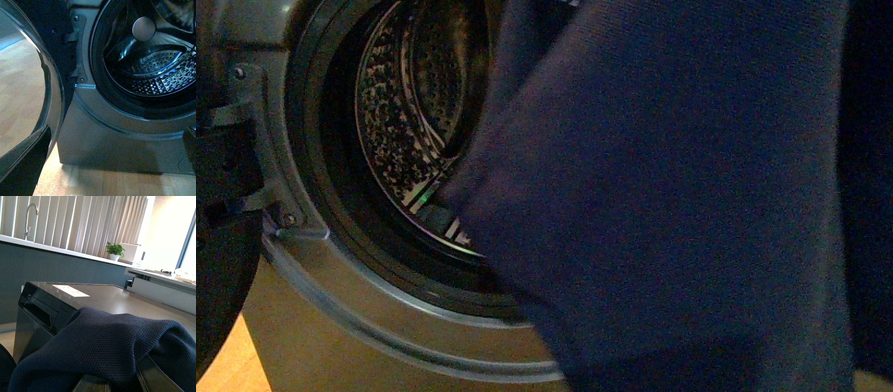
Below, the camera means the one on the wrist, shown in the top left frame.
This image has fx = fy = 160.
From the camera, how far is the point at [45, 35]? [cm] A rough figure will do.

I'd say 27 centimetres.

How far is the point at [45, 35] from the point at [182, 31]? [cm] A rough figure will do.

Approximately 68 centimetres.

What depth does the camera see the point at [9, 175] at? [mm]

About 62 millimetres.

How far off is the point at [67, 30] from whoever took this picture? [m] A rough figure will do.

I'd say 0.32 metres.

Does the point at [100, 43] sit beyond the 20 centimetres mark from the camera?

Yes

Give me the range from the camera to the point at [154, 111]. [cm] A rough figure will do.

Close to 48 centimetres.

